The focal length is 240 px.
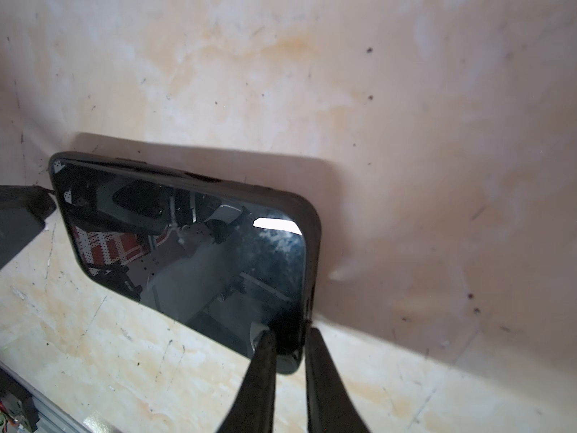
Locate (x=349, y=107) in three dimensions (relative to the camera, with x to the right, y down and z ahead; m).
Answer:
(0.019, -0.032, 0.076)

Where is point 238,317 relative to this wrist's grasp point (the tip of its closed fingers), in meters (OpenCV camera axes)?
(-0.021, -0.009, 0.007)

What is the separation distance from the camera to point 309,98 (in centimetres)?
7.9

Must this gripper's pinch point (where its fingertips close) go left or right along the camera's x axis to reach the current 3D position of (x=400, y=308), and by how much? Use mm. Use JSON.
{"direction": "right", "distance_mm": 42}

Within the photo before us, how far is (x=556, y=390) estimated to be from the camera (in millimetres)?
79

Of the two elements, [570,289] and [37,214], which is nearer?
[570,289]

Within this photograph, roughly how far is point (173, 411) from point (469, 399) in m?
0.20

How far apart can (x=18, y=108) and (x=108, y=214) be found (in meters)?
0.10

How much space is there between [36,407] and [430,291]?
50.1 cm

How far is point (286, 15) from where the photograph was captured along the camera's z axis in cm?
7.4

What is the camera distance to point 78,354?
0.739 ft

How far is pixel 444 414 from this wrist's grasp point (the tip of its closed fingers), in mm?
68

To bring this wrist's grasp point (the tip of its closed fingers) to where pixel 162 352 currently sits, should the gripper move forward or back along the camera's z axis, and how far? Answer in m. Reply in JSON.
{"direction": "forward", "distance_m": 0.072}

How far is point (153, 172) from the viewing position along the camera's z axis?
10.4 centimetres

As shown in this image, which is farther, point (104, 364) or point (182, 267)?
point (104, 364)

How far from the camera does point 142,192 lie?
0.336 ft

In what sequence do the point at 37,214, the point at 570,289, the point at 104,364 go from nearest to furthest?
the point at 570,289 < the point at 37,214 < the point at 104,364

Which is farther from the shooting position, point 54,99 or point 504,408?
point 54,99

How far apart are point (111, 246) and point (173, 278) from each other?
0.04 meters

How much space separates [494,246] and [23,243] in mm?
206

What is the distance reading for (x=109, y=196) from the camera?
113 mm

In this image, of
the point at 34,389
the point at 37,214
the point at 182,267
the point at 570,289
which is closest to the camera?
the point at 570,289

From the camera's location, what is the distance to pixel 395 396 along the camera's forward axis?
0.10 meters

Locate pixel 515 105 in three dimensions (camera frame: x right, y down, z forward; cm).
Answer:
(5.9, -2.7, 6.1)

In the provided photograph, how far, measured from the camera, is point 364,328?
3.93 inches

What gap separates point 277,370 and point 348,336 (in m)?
0.03

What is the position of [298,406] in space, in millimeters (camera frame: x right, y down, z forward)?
(5, 94, 130)
